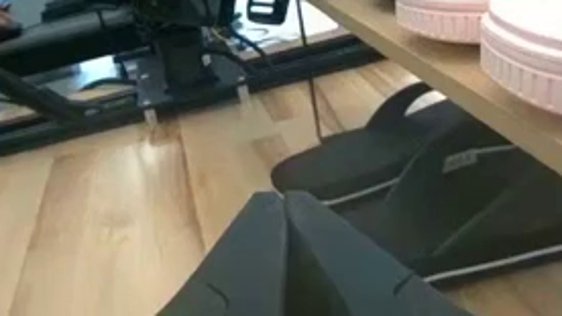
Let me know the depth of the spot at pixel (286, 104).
27.5 in
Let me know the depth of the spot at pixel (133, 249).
19.4 in
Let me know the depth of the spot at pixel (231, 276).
3.0 in
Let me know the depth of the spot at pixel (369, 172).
19.3 in
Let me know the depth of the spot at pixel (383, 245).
16.3 in
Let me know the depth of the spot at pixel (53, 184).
24.6 in
